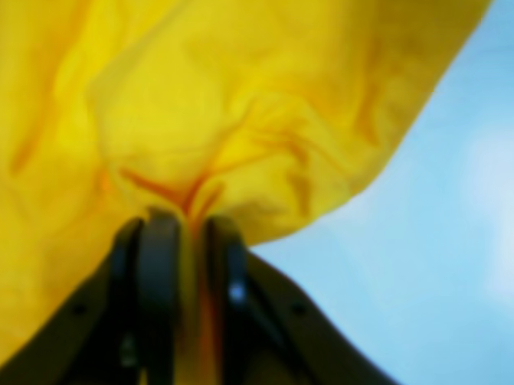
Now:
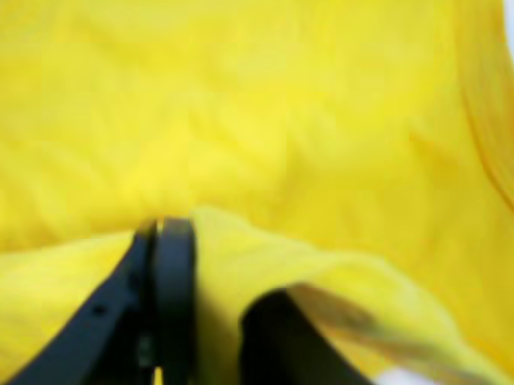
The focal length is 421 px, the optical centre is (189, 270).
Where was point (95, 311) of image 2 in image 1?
on the gripper
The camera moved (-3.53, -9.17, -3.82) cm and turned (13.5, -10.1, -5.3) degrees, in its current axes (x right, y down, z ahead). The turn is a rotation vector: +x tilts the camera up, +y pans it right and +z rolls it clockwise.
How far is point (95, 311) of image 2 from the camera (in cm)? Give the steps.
In image 1: it moves with the camera, so can't triangulate
Estimated depth ≈ 8.5 cm
